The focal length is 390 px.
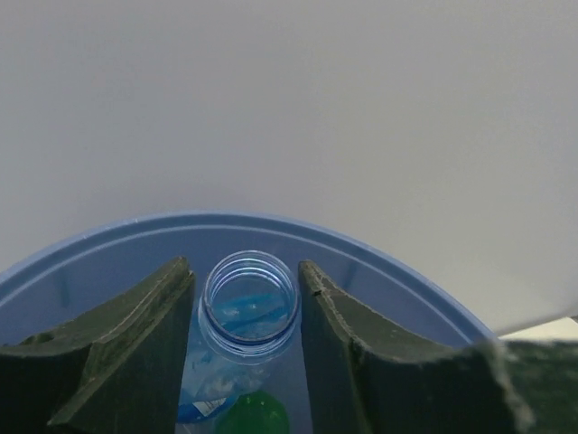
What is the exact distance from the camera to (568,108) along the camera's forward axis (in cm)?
36.8

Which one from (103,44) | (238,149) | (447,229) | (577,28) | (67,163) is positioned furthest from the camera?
(447,229)

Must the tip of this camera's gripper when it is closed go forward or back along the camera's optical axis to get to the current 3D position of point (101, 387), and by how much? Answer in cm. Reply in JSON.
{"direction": "back", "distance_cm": 8.6}

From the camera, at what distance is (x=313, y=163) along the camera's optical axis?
27.8cm

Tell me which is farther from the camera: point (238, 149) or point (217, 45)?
point (238, 149)

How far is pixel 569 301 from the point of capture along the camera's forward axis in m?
0.649

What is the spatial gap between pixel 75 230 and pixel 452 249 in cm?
35.6

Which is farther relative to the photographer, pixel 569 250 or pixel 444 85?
pixel 569 250

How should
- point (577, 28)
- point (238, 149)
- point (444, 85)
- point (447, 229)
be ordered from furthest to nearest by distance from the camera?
1. point (447, 229)
2. point (577, 28)
3. point (444, 85)
4. point (238, 149)

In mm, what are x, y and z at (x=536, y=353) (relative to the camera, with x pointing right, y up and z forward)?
(21, -12, 35)

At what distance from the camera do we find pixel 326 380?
0.084m

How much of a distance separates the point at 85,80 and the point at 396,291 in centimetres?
19.4

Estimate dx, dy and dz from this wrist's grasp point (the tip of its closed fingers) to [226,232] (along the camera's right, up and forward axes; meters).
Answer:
(-0.020, 0.009, 0.084)

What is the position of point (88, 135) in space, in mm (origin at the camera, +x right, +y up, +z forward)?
(-108, 44, 201)

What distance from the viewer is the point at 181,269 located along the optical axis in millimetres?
125

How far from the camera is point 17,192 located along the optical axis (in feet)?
0.659

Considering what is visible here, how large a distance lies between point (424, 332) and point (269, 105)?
15.3 centimetres

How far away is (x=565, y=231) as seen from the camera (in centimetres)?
50.9

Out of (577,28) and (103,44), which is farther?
(577,28)

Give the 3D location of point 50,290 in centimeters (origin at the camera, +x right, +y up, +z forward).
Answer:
(-11.6, -3.6, 17.9)

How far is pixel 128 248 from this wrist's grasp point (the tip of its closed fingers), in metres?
0.092

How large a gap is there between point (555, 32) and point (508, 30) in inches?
1.94

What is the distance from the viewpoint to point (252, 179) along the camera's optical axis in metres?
0.263

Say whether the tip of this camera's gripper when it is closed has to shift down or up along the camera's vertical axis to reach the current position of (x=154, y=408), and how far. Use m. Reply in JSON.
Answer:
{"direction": "down", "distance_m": 0.029}

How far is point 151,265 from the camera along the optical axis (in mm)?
219

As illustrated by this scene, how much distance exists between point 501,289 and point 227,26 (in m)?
0.485

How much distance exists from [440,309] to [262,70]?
16.1 cm
